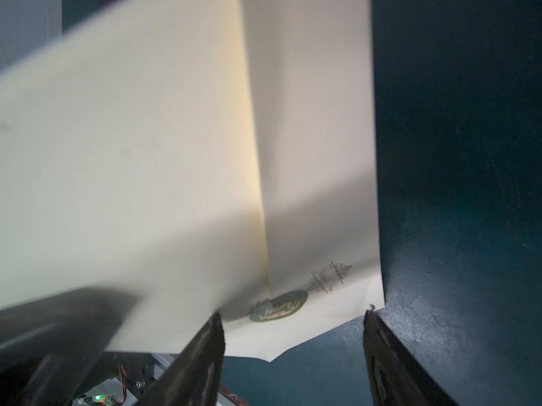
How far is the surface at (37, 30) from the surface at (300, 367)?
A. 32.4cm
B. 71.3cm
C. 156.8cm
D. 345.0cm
B.
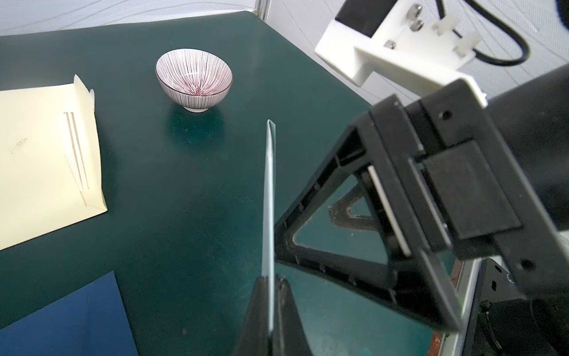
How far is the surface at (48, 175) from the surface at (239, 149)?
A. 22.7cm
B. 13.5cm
A.
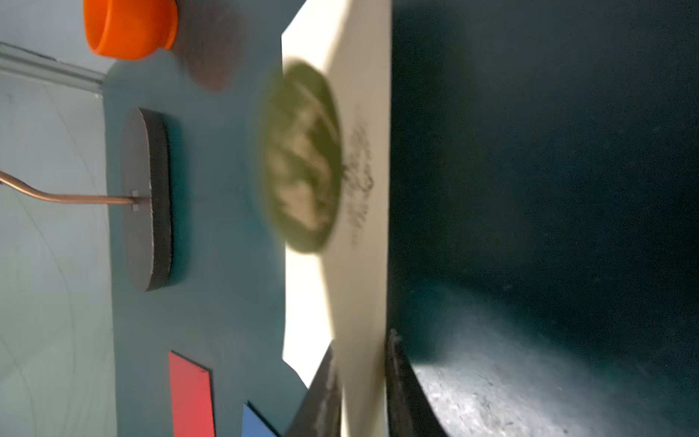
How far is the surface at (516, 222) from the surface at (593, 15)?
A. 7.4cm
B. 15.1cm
A.
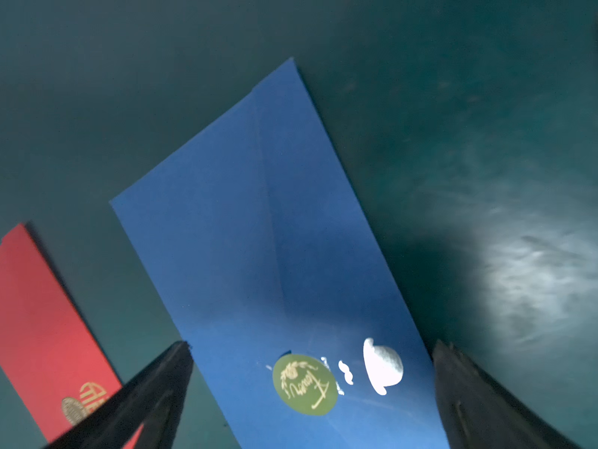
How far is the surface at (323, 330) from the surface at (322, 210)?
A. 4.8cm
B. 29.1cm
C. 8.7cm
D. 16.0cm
A.
